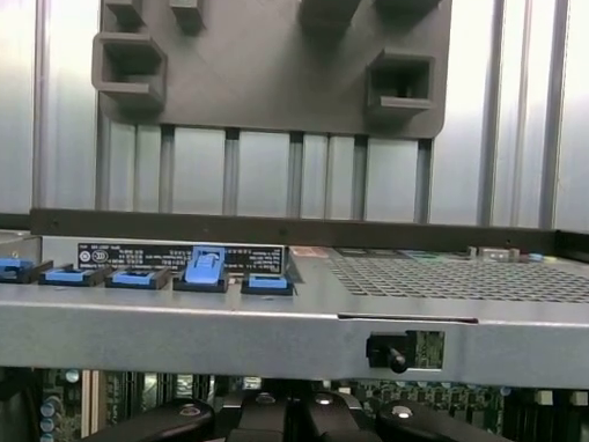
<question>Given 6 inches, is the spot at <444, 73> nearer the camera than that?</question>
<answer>No</answer>
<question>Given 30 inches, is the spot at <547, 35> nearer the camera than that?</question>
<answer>Yes</answer>
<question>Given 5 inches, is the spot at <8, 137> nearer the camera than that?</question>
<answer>No</answer>
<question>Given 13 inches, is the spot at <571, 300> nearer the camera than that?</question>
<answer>Yes</answer>
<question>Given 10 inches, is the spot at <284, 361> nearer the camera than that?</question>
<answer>Yes</answer>
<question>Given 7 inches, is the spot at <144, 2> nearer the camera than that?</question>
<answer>No</answer>
